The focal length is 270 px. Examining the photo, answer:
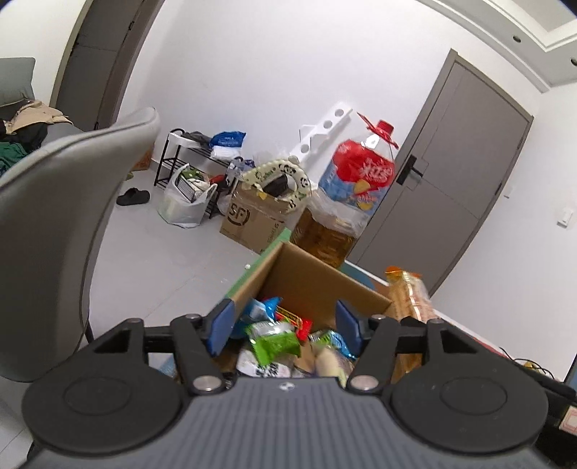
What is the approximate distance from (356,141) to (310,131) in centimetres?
142.7

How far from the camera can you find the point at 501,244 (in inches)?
52.60

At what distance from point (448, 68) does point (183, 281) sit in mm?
2228

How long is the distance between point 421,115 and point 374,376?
6.444ft

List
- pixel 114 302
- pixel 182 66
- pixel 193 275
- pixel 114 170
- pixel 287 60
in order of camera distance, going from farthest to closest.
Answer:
pixel 182 66
pixel 287 60
pixel 193 275
pixel 114 302
pixel 114 170

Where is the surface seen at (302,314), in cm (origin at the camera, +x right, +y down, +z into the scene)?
(2.0, 9.0, 32.1)

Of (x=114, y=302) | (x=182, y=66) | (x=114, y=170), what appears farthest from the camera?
(x=182, y=66)

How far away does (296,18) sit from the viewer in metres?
1.49

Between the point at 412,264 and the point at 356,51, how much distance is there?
5.408 feet

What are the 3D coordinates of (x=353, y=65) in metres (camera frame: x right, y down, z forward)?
(0.472, -1.227, 1.541)

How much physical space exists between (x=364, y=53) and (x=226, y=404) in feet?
6.72

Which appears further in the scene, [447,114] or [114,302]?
[447,114]

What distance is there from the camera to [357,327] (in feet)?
0.34

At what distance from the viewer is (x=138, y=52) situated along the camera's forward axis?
5.527 ft

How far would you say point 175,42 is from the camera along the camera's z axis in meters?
1.73

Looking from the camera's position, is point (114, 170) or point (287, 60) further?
point (287, 60)

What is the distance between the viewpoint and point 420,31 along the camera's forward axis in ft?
4.30

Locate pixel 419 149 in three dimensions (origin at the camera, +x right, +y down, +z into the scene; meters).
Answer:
(0.928, -0.634, 1.633)

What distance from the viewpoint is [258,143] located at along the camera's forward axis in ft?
6.24

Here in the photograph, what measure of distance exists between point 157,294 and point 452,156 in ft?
6.68

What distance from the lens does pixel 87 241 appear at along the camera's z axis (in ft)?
1.09

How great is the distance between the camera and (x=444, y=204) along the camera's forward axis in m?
1.70

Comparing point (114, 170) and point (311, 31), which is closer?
point (114, 170)
